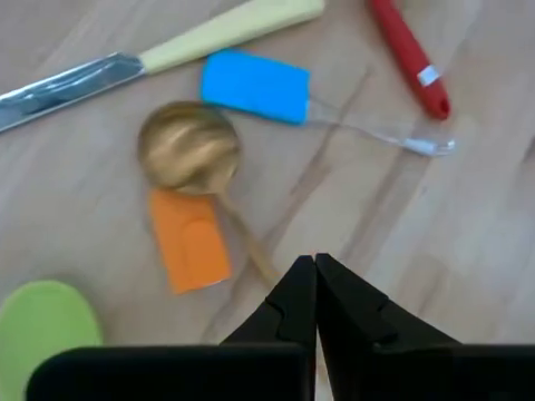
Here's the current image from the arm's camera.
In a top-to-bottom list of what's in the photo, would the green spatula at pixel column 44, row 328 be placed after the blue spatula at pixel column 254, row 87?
Yes

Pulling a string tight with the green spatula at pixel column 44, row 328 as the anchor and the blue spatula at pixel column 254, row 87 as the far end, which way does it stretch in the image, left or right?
Right

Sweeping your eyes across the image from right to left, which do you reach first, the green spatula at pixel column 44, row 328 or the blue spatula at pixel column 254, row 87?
The blue spatula

